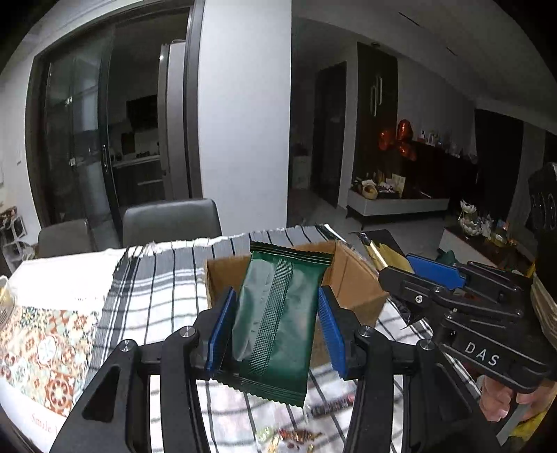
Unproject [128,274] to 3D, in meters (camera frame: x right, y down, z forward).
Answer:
(-0.415, 0.105, 0.492)

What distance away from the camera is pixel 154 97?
95.02 inches

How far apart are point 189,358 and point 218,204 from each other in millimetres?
1421

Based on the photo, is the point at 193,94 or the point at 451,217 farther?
the point at 451,217

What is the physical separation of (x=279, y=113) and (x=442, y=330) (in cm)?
142.8

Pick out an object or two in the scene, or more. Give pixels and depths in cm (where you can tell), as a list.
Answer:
- patterned mat (45, 348)
- dark green snack packet (279, 321): 10.7 cm
- open cardboard box (355, 279): 33.5 cm

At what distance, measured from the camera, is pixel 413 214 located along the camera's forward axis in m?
2.712

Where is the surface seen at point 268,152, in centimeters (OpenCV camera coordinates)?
(-4.7, -55.6, 133.7)

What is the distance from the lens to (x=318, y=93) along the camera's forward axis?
9.257ft

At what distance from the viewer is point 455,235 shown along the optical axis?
4.663 feet

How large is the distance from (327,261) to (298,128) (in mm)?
3749

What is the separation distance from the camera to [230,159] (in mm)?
1290

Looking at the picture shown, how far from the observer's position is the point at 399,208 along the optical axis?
2364mm

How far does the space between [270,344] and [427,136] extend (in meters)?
3.512

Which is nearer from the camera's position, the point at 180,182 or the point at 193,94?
the point at 193,94

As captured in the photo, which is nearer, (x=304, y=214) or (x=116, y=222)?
(x=116, y=222)

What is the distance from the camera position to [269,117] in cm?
122.3

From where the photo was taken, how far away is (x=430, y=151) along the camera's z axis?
234.4 centimetres
